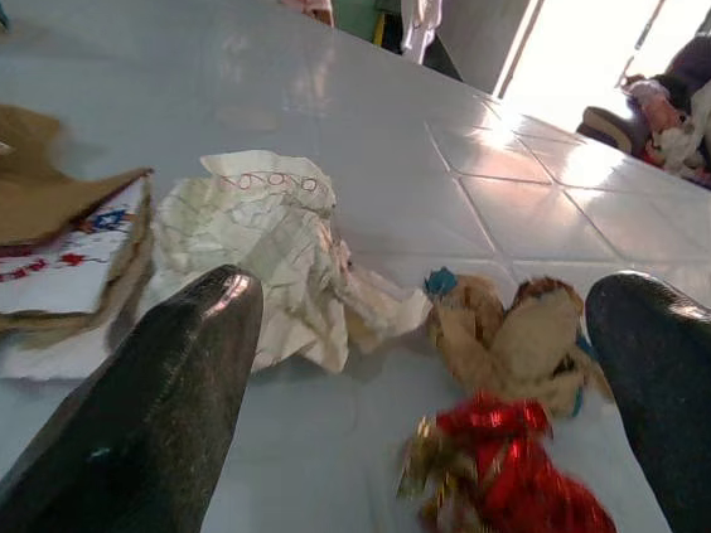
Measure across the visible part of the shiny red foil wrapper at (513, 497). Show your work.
Physical size ≈ 2.4 cm
Edge pixels: (482, 517), (557, 470)
Size in pixels = √((557 − 482)² + (517 − 470)²) = 89 px
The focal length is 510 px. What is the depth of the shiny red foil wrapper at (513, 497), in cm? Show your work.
Depth = focal length × physical size ÷ size in pixels = 510 × 2.4 ÷ 89 = 13.8 cm
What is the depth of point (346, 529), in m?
0.15
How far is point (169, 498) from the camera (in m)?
0.07
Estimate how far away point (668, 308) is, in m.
0.08
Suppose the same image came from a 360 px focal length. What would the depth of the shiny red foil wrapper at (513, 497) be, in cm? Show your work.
Depth = focal length × physical size ÷ size in pixels = 360 × 2.4 ÷ 89 = 9.7 cm
